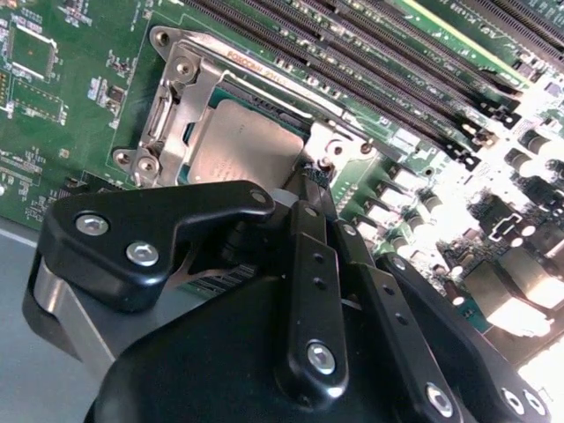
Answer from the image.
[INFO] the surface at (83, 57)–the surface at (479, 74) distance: 0.16 m.
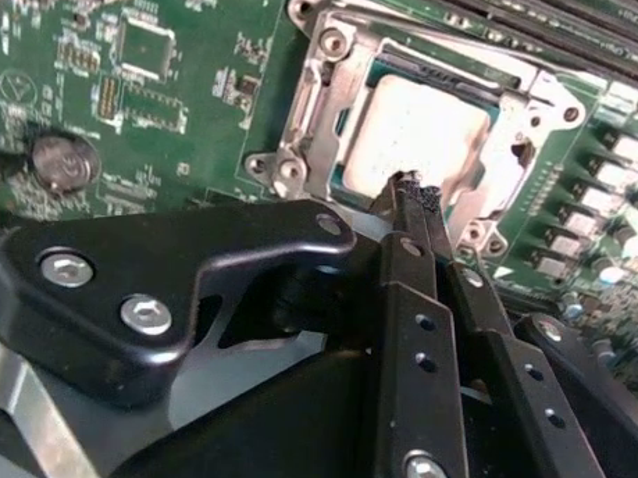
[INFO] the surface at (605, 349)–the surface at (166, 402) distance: 0.20 m.
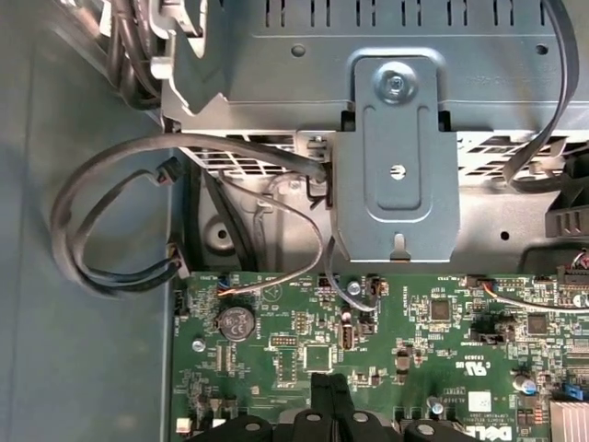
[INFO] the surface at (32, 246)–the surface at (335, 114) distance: 0.12 m.
